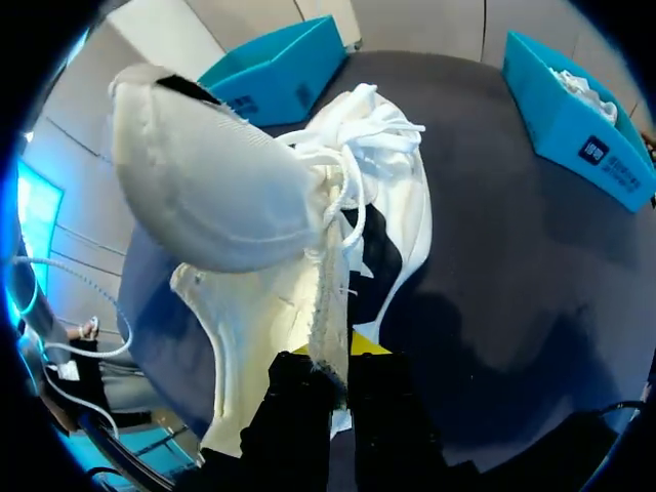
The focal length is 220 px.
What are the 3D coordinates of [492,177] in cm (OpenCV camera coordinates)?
(20.3, -10.1, 22.8)

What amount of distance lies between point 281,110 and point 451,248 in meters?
0.35

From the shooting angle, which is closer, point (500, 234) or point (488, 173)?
point (500, 234)

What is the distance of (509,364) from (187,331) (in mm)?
483

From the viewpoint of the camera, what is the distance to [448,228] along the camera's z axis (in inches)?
9.03

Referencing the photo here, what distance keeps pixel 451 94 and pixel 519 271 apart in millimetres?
327

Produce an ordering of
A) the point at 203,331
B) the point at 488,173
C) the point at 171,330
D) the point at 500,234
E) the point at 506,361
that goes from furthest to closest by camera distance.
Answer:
the point at 171,330 > the point at 203,331 > the point at 488,173 > the point at 500,234 > the point at 506,361

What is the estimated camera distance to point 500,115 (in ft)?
0.81

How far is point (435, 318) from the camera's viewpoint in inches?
8.19

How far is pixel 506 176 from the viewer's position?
22.2 cm

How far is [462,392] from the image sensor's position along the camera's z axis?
0.572ft

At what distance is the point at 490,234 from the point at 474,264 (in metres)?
0.05

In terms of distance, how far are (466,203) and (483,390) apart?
225mm

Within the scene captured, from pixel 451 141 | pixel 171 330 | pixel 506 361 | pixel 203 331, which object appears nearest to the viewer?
pixel 506 361

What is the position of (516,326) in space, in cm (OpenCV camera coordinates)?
(19.9, 8.5, 17.6)

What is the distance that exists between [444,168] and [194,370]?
0.50m

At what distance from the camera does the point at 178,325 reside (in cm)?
30.0

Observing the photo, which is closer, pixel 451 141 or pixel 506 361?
pixel 506 361

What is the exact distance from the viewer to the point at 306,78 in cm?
29.7

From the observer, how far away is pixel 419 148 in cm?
26.7

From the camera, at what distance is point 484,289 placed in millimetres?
200

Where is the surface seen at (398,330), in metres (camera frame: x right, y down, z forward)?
(0.060, 0.084, 0.215)

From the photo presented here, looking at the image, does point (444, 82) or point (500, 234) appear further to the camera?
point (444, 82)
